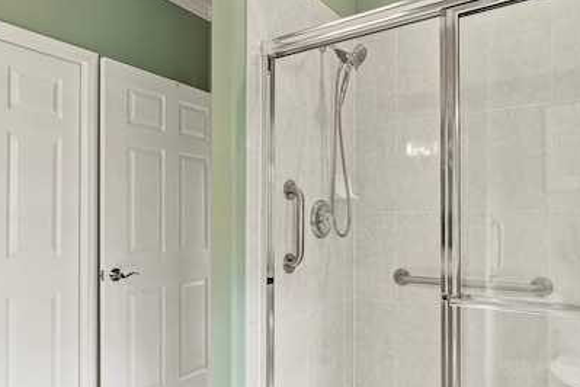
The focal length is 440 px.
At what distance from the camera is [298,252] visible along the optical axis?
1842 millimetres

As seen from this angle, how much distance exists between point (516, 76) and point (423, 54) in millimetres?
383

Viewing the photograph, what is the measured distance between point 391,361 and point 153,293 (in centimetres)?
137

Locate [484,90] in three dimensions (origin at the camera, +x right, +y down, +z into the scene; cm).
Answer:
(63, -33, 143)

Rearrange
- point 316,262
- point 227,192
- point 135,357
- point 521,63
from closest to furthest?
point 521,63 → point 227,192 → point 316,262 → point 135,357

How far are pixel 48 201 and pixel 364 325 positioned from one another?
66.0 inches

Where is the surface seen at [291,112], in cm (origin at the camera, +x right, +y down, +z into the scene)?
(1, -33, 186)

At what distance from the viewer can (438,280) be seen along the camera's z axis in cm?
196

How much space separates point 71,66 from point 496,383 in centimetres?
241

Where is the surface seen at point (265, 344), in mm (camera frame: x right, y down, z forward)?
(-96, 598, 1733)

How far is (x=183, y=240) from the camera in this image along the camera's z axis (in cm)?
273

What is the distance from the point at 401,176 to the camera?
1997 millimetres

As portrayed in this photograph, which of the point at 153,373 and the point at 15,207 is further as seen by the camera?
the point at 153,373

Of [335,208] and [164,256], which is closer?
[335,208]

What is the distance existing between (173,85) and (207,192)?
2.27ft

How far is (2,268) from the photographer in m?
2.07

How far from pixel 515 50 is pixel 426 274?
3.36 feet

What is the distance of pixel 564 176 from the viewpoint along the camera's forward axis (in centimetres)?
135

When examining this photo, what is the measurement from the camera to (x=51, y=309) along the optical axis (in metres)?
2.24

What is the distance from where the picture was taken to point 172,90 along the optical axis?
2713 millimetres

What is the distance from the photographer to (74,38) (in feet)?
7.73

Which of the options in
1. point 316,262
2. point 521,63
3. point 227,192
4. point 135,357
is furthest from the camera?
point 135,357

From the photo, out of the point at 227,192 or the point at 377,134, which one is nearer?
the point at 227,192
